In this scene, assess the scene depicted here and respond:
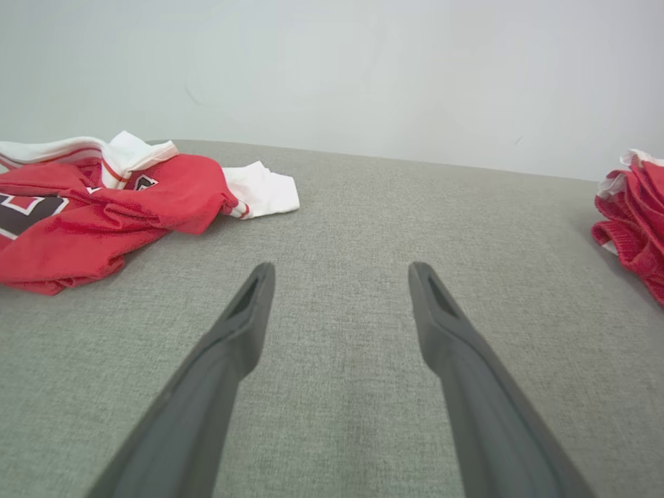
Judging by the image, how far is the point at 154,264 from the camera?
0.715ft

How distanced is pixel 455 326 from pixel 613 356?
0.175 meters

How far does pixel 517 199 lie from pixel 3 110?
814 millimetres

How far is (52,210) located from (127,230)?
0.150 ft

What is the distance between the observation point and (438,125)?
0.542m

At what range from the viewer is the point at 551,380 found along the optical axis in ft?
0.567

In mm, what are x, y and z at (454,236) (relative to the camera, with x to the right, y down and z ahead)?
(94, -10, 259)

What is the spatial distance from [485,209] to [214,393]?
0.289 m

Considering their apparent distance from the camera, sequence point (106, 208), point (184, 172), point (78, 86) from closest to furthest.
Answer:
1. point (106, 208)
2. point (184, 172)
3. point (78, 86)

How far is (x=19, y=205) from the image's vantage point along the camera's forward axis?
201 mm

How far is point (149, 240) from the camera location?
0.225 meters

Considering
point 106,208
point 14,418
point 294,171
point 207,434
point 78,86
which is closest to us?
point 207,434

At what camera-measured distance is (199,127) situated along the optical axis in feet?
1.842

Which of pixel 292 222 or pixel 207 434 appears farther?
pixel 292 222

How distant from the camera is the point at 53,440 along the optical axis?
0.141 metres

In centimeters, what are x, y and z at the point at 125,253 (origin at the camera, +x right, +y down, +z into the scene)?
(-13.7, 0.3, 22.4)

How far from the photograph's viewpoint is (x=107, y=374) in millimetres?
163

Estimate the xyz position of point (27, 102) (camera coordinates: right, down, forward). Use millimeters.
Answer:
(-521, -251, 549)

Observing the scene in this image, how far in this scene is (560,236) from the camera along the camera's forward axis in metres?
0.271

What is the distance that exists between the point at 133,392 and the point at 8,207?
144 mm

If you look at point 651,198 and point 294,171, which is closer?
point 651,198

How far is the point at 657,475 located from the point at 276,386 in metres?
0.178

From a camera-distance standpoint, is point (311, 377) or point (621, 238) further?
point (621, 238)
